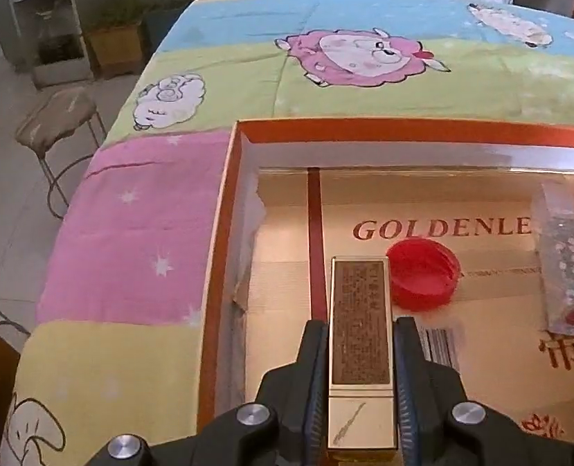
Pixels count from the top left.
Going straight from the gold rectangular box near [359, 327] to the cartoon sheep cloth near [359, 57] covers 25.6 cm.
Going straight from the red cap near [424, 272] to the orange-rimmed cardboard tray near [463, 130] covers 8.4 cm.
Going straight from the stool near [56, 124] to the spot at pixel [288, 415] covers 109.1 cm.
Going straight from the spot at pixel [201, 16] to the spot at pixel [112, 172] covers 24.2 cm.
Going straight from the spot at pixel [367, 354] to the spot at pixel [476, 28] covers 37.6 cm.
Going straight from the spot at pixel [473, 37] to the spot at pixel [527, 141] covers 19.6 cm.
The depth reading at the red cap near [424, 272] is 16.3 cm.
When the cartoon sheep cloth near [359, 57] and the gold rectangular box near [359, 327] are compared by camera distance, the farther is the cartoon sheep cloth.
